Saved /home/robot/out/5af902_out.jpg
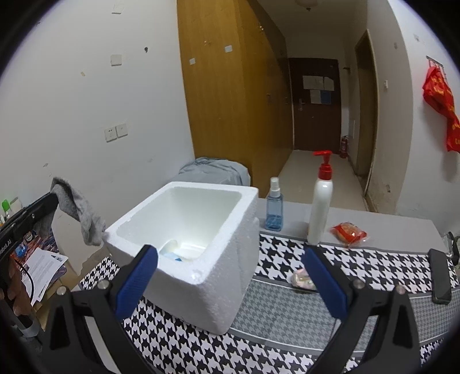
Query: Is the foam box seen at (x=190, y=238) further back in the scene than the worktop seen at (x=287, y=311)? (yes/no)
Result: Yes.
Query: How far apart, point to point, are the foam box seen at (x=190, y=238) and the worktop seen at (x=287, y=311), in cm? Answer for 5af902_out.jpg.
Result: 23.2
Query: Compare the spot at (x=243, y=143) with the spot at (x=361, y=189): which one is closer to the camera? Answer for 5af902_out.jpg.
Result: spot at (x=243, y=143)
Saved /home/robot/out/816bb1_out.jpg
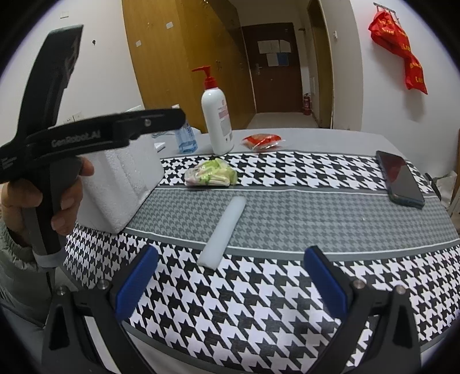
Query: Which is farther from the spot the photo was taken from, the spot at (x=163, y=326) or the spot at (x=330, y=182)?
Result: spot at (x=330, y=182)
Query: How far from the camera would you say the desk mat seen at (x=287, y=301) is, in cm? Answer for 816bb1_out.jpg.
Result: 13.2
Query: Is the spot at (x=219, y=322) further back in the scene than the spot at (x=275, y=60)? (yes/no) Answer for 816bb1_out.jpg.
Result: No.
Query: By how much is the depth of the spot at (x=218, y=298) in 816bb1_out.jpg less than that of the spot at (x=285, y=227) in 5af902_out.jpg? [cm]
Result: 26.9
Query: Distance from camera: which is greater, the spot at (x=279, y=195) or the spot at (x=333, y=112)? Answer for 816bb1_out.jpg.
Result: spot at (x=333, y=112)
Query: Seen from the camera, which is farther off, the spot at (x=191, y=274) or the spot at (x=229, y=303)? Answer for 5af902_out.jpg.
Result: spot at (x=229, y=303)
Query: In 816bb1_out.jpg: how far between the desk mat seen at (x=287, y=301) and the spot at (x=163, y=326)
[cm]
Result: 12.0
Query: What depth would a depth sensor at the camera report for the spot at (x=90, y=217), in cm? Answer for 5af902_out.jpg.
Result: 13.8
